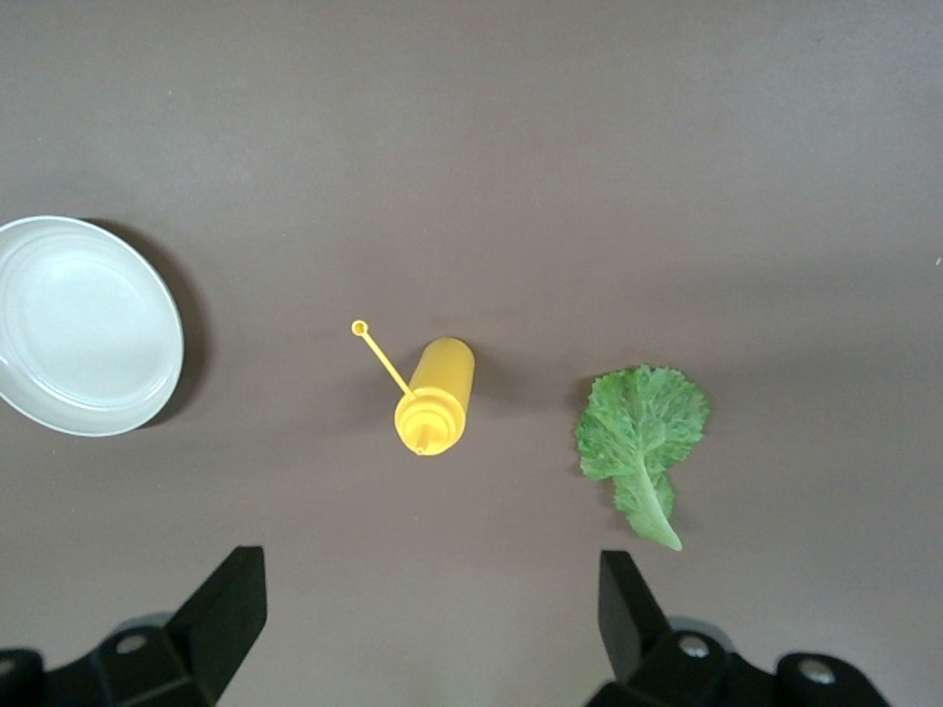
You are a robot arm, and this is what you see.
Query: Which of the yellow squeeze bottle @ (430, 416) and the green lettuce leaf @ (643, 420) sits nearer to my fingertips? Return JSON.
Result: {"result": "yellow squeeze bottle"}
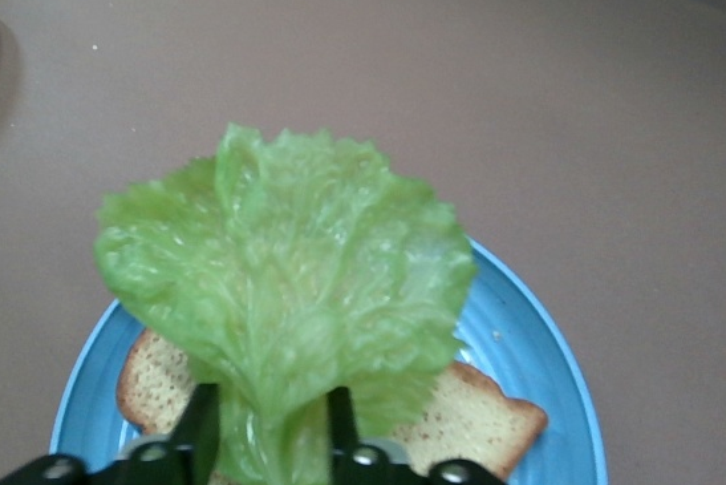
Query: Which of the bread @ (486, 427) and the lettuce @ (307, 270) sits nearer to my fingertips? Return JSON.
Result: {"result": "lettuce"}
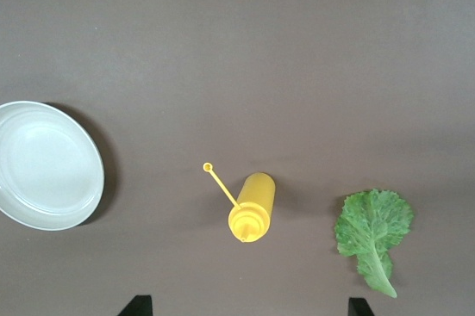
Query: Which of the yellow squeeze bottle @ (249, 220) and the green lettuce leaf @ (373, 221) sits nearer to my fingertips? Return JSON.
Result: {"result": "yellow squeeze bottle"}
